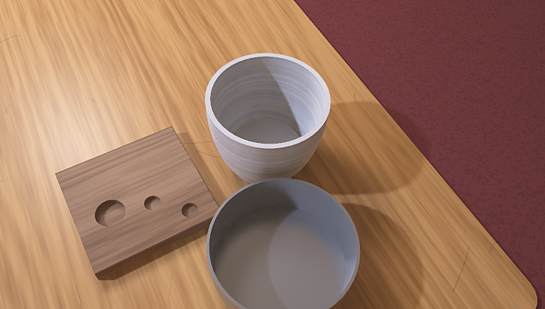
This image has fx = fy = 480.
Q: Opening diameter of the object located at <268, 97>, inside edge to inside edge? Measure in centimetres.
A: 6
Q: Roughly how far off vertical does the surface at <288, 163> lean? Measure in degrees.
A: 6
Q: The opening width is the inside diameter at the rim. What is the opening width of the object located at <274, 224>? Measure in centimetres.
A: 7
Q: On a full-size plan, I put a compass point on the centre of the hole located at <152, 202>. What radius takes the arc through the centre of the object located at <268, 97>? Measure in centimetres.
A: 8
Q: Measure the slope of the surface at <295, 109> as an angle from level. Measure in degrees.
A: 76
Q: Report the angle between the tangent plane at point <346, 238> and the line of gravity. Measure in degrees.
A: 3
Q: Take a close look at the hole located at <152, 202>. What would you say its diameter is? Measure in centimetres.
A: 1
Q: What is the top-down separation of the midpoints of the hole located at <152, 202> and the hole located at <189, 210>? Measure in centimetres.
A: 2
